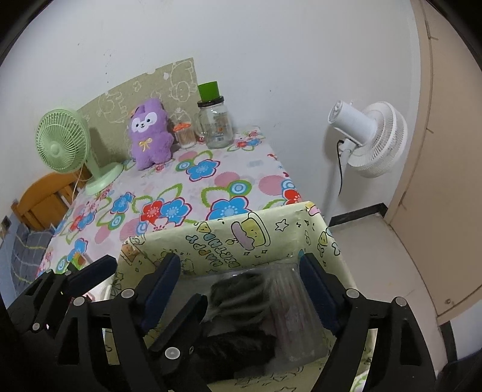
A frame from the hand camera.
distance from camera to the patterned board @ 151,88, in cm? Round it.
46 cm.
From where this photo was taken, how far away is the spot at pixel 108,106, in cm? Round it.
46 cm.
Is the flowered table @ 193,178 more in the foreground than the small orange-lidded jar @ 185,136?
Yes.
please estimate depth for the purple plush @ 150,133
Use cm. Round it.
46 cm.
which one closer to camera, the spot at pixel 146,290 or the white fan @ 374,136?
The spot at pixel 146,290.
Note to self: check how much farther the spot at pixel 84,179 is from the camera than the spot at pixel 139,348. Use cm. Round it.
54 cm.
